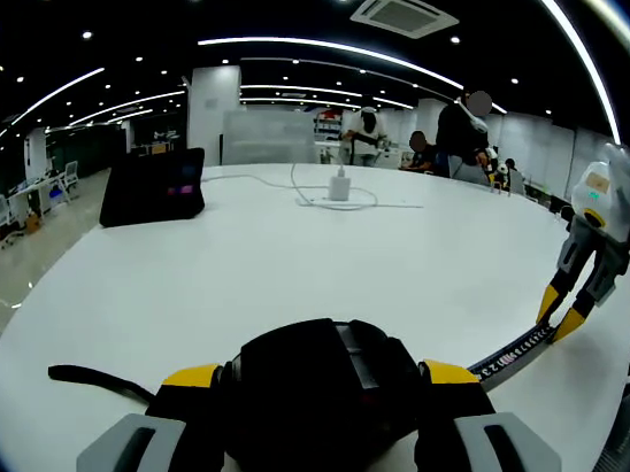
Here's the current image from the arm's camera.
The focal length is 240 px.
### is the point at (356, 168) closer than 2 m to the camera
yes

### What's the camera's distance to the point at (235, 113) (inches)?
about 41.5 in

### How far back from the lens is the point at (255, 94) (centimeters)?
about 527.0 cm

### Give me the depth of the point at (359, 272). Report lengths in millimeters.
about 282 mm

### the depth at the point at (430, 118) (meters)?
about 5.279 m

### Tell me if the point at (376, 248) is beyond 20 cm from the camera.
yes

